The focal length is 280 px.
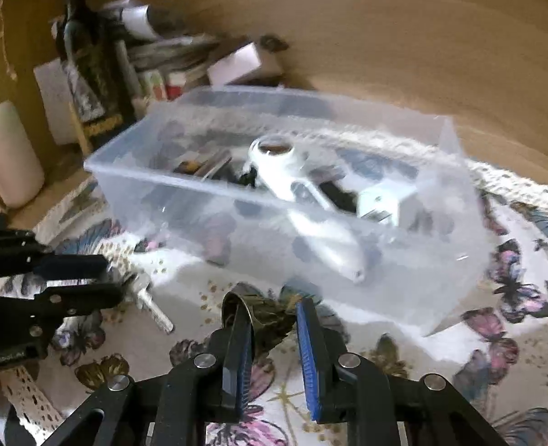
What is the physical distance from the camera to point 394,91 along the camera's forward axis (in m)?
0.308

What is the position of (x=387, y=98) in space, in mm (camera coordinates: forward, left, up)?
(319, -147, 163)

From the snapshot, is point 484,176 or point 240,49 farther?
point 240,49

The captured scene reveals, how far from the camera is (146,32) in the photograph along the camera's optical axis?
0.260m

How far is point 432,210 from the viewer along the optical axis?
0.214 m

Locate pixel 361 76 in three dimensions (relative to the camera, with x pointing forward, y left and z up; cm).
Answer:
(31.4, -11.1, 18.9)

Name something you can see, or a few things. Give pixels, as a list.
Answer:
- white cylinder [8, 156]

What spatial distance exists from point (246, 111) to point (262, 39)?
10.3 cm

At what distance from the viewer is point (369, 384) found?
0.065 m

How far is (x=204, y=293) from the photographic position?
0.177 metres

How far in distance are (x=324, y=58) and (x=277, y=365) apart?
1.141 feet

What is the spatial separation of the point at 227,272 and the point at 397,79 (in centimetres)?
30.4

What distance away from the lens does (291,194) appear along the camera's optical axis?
209mm

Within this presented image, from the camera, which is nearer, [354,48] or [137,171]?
[137,171]

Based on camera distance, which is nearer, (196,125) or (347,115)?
(347,115)

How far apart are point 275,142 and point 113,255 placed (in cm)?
16.7

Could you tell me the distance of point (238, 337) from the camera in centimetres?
8.9

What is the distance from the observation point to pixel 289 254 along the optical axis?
0.490 feet
